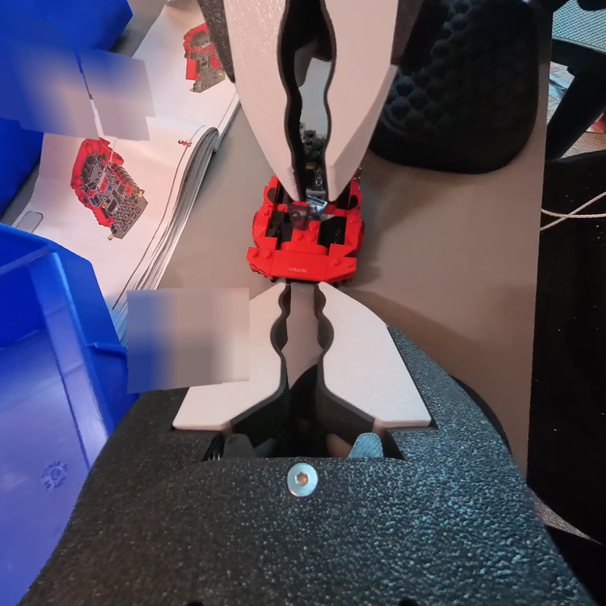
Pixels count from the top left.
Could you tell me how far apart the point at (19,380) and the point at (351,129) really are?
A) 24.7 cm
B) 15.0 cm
A
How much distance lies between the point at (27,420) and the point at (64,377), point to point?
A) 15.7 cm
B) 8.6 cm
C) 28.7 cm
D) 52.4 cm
B
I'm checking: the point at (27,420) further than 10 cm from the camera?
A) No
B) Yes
B
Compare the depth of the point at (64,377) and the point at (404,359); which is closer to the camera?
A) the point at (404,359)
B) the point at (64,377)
A
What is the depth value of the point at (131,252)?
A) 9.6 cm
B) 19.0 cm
B
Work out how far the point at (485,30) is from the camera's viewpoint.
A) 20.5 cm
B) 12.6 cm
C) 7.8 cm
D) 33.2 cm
A
